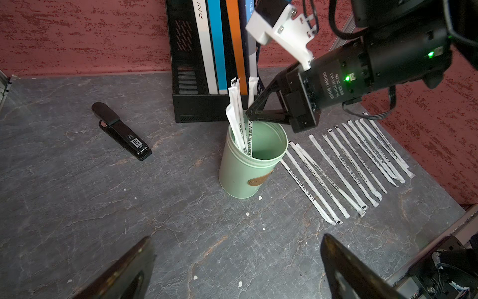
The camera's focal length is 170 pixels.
Q: the depth at the black stapler? Report lengths in mm.
A: 362 millimeters
Q: the depth at the mint-green cup? Report lengths in mm.
A: 289 millimeters
Q: Which direction and how far sideways to align the fingertips with the black stapler? Report lengths in mm.
A: 270 millimeters left
